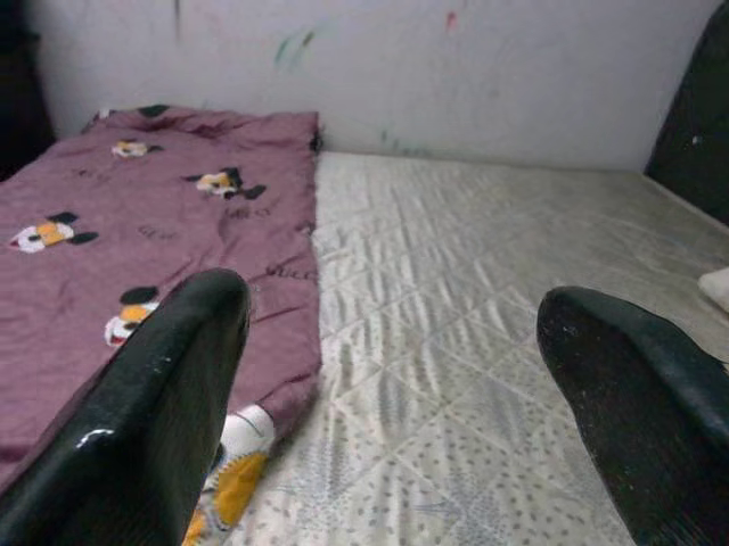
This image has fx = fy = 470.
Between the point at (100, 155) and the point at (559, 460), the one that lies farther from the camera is the point at (100, 155).
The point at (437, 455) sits 52.0 cm from the camera.
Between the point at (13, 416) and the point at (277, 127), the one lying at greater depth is the point at (277, 127).
